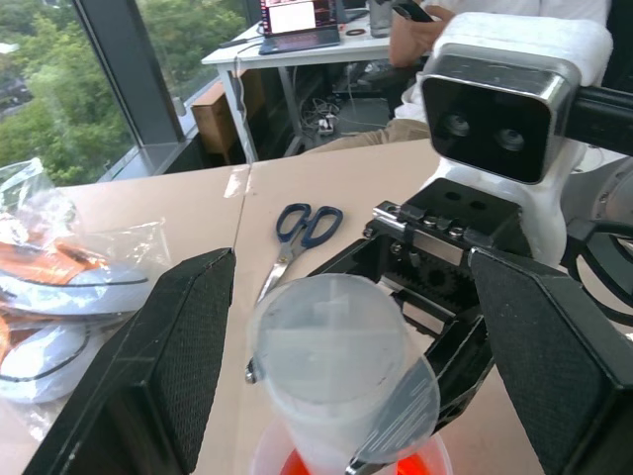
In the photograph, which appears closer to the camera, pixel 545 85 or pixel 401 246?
pixel 545 85

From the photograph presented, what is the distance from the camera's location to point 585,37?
3.90 inches

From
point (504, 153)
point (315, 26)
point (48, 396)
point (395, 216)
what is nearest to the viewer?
point (504, 153)

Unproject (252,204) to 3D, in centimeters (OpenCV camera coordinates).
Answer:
(-8.5, -4.5, 52.7)

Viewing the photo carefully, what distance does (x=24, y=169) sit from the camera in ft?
1.485

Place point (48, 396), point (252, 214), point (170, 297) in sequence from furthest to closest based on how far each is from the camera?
point (252, 214) → point (48, 396) → point (170, 297)

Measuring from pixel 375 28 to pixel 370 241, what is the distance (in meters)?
1.342

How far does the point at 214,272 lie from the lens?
0.090m

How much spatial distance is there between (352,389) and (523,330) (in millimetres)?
45

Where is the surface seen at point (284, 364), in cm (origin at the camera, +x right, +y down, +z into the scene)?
(-0.8, 3.3, 10.2)

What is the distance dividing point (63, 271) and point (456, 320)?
0.347 meters

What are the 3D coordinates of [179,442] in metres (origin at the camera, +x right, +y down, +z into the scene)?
(-0.023, 0.035, 0.065)

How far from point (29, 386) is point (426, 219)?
35.0 cm

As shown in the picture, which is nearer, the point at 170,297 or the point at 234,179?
the point at 170,297

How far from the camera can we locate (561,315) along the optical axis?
66 mm

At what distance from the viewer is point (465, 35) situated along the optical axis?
11.2 centimetres

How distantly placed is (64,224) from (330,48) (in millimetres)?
1069

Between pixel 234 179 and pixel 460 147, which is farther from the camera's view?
pixel 234 179

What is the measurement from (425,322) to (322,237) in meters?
0.288

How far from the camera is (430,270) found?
149 mm

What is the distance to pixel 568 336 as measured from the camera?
0.208 feet

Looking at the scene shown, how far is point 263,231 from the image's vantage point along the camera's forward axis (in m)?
0.480

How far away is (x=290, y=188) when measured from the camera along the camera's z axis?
0.544 meters
